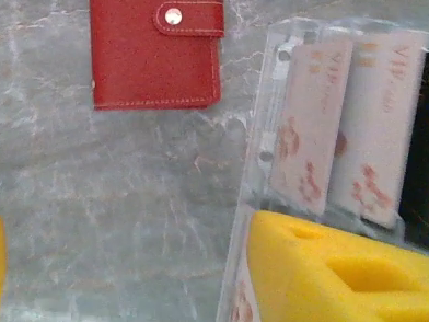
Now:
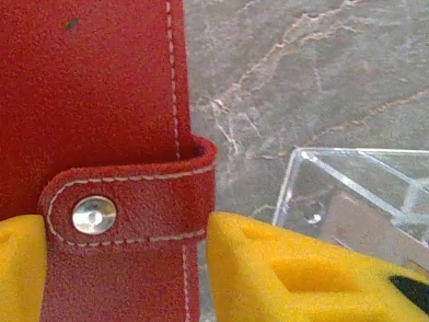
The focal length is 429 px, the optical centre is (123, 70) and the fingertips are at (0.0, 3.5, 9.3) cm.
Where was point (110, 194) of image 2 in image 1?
[179, 8]
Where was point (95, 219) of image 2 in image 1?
[174, 18]
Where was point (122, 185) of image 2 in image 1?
[184, 3]
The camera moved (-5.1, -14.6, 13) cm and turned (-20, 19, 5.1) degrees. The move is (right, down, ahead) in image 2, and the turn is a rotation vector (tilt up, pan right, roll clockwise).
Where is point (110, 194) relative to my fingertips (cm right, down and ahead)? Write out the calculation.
Same point in image 1: (179, 8)
Lens distortion: small
Corrected for the turn = (179, 8) rotated by (20, -19, -5.1) degrees = (18, -163)
Disparity in y = -163 - 194 = -357 px
Pixels from centre = -163 - 70 = -233 px
Depth = (focal length * move down - pixels from centre * move ahead) / disparity = (429 * (-14.6) - (-233) * 13) / (-357) = (-6263.4 - (-3029)) / (-357) = -3234.4 / (-357) = 9.1 cm
Right of the camera = (x - centre x) * depth / focal length = (110 - 123) * 9.1 / 429 = -0.3 cm
Down from the camera = (y - centre y) * depth / focal length = (194 - 70) * 9.1 / 429 = 2.6 cm
Offset = (right, down, depth) - fingertips = (-0.3, 2.6, 9.1) - (0.0, 3.5, 9.3) = (-0.3, -0.9, -0.2) cm
Between the fingers? yes
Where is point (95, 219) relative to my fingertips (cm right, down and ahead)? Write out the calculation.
Same point in image 1: (174, 18)
Lens distortion: small
Corrected for the turn = (174, 18) rotated by (20, -19, -5.1) degrees = (13, -150)
Disparity in y = -150 - 219 = -369 px
Pixels from centre = -150 - 70 = -220 px
Depth = (focal length * move down - pixels from centre * move ahead) / disparity = (429 * (-14.6) - (-220) * 13) / (-369) = (-6263.4 - (-2860)) / (-369) = -3403.4 / (-369) = 9.2 cm
Right of the camera = (x - centre x) * depth / focal length = (95 - 123) * 9.2 / 429 = -0.6 cm
Down from the camera = (y - centre y) * depth / focal length = (219 - 70) * 9.2 / 429 = 3.2 cm
Offset = (right, down, depth) - fingertips = (-0.6, 3.2, 9.2) - (0.0, 3.5, 9.3) = (-0.6, -0.3, -0.1) cm
Between the fingers? yes
